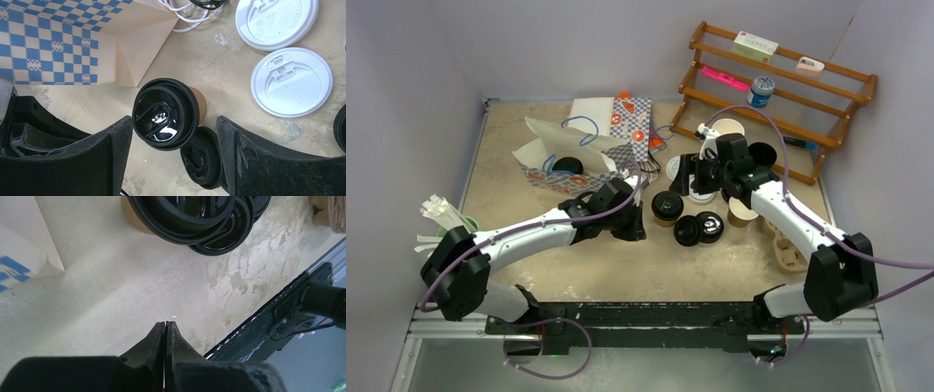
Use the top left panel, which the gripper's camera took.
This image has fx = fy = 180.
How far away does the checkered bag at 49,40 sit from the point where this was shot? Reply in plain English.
The z-distance from the camera to the checkered bag at 49,40 is 19.9 cm.
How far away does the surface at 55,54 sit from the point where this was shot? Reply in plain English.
The z-distance from the camera to the surface at 55,54 is 20.5 cm.
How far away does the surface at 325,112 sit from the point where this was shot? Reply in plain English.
The z-distance from the camera to the surface at 325,112 is 22.1 cm.
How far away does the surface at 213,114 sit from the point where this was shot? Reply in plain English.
The z-distance from the camera to the surface at 213,114 is 28.4 cm.
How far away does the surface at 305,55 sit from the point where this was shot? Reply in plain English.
The z-distance from the camera to the surface at 305,55 is 20.4 cm.
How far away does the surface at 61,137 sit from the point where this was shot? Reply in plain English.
The z-distance from the camera to the surface at 61,137 is 20.6 cm.
